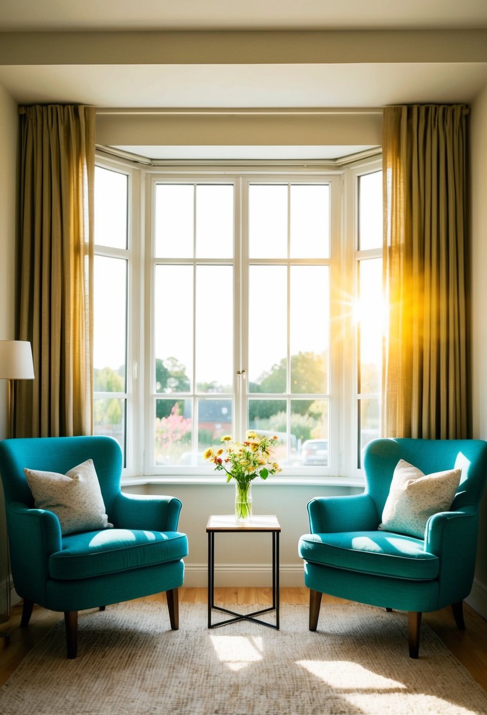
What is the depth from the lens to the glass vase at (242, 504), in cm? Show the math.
Edges: (243, 483), (243, 520)
Real size parallel to the image plane: about 21.0 cm
Apparent size = 520 - 483 = 37 px
Focal length: about 610 px
Distance from the camera = focal length * real size / apparent size = 610 * 21.0 / 37 = 346.2 cm
